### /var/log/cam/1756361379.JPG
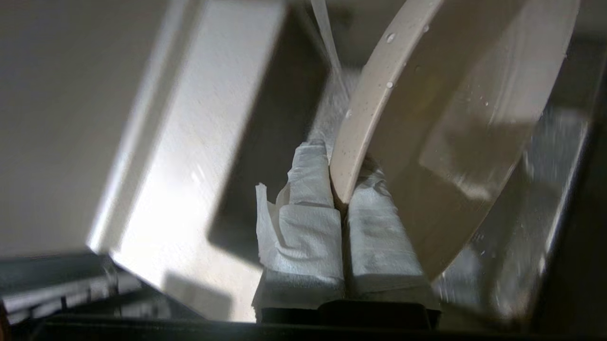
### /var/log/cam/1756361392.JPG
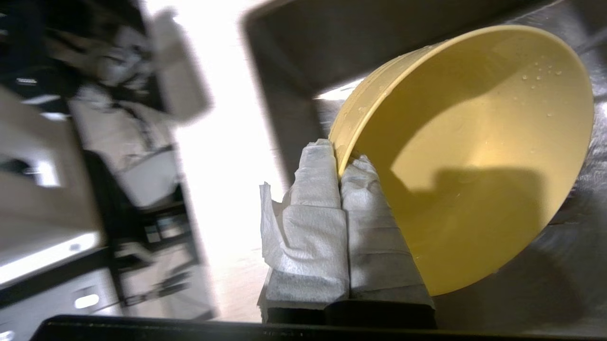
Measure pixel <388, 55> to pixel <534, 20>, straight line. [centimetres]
20.1
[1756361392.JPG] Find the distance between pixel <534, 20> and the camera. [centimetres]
41.3
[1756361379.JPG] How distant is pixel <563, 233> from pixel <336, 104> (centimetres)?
45.4
